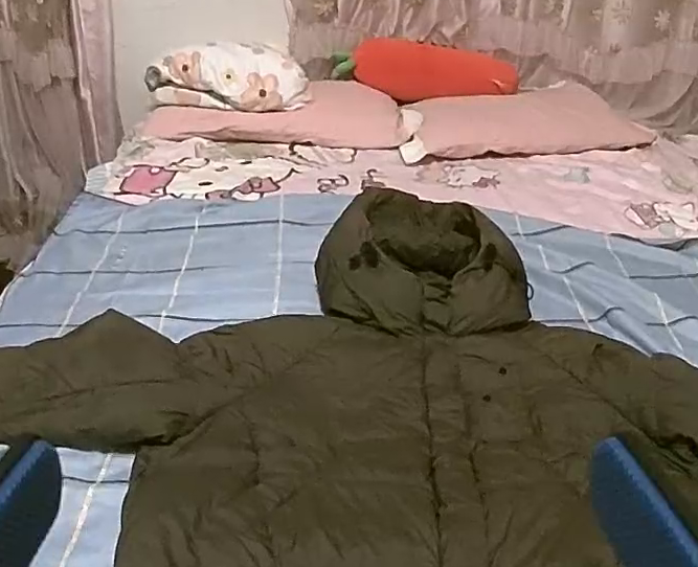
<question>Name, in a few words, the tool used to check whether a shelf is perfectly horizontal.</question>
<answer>A spirit level</answer>
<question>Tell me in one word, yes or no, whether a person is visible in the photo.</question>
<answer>No</answer>
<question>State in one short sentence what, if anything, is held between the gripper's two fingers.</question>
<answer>The gripper isn't holding anything.</answer>
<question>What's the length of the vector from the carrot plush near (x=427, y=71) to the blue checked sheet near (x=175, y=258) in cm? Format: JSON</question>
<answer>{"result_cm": 103.3}</answer>
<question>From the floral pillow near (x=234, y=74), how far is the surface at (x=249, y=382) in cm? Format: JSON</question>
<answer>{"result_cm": 103.9}</answer>
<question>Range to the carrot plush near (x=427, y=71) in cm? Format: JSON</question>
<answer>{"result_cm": 176.2}</answer>
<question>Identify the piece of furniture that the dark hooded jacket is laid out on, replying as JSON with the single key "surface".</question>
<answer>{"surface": "bed"}</answer>
